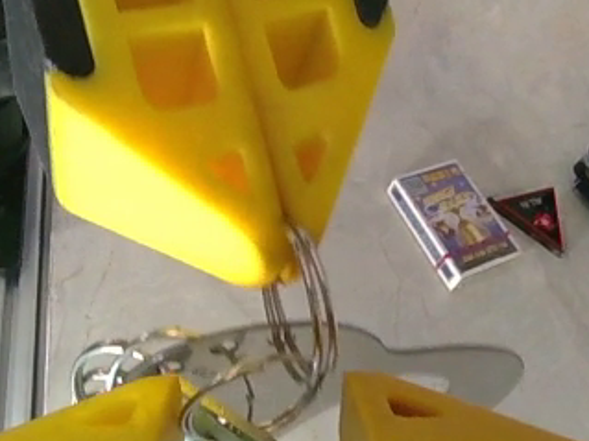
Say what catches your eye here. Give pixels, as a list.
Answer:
- flat silver keyring plate (444, 373)

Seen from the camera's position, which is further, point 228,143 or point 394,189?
point 394,189

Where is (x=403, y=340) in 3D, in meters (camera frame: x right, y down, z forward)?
(0.071, 0.077, 0.490)

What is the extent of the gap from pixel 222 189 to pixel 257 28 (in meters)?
0.022

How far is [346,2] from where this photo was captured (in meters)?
0.100

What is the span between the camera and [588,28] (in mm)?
729

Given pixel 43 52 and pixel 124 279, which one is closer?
pixel 43 52

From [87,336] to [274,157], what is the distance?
14.62 inches

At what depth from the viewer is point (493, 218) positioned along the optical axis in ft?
1.766

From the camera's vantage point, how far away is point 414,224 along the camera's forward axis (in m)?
0.529

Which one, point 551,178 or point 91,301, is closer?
point 91,301

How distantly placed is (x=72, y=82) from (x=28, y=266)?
0.394 meters

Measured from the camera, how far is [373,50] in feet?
0.333

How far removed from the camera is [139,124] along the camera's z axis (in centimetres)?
8.8

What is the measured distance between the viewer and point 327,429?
1.465 ft

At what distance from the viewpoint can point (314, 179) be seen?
0.097m

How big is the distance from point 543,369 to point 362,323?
0.411ft

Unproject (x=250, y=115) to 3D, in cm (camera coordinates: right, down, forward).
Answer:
(-0.6, -1.4, 9.4)
